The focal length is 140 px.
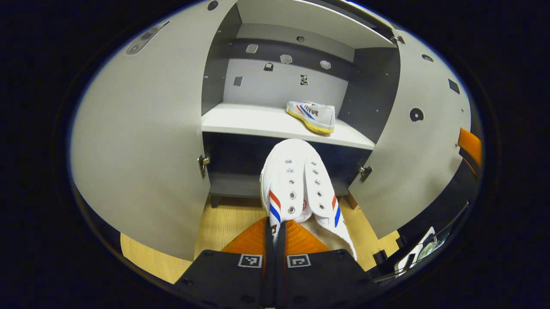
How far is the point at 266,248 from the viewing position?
72 millimetres

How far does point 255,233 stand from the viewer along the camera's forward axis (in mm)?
93

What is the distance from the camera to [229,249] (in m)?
0.07
